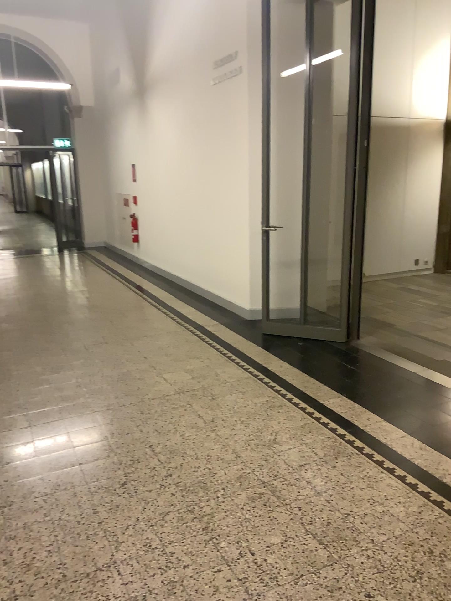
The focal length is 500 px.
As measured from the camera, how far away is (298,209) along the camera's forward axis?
4.54 metres

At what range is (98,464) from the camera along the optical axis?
2.71m

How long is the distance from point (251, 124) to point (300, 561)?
3672mm

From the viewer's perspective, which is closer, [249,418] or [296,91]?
[249,418]

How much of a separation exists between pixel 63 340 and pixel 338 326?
8.54ft

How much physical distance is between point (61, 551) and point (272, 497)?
97 cm

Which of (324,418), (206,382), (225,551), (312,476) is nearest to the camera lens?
(225,551)

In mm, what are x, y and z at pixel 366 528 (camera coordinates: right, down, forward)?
(621, 1026, 2193)

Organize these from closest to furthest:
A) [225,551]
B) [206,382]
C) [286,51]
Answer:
[225,551]
[206,382]
[286,51]

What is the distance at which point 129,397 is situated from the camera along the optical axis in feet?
11.7

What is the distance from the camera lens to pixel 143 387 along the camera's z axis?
12.1 feet

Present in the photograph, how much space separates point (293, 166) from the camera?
175 inches

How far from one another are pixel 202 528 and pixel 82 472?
79 centimetres

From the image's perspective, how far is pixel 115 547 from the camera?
2109 mm

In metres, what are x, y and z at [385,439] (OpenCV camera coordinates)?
(0.94, 0.85, 2.92)

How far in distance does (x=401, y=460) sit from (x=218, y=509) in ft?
3.44

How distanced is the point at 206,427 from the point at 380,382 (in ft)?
4.66

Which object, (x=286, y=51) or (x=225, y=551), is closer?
(x=225, y=551)

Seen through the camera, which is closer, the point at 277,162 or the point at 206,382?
the point at 206,382

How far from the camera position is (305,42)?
414cm

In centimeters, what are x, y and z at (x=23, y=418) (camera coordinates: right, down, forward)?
(-131, 81, 326)

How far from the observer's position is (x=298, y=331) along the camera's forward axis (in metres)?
4.86

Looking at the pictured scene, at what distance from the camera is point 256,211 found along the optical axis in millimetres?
4680
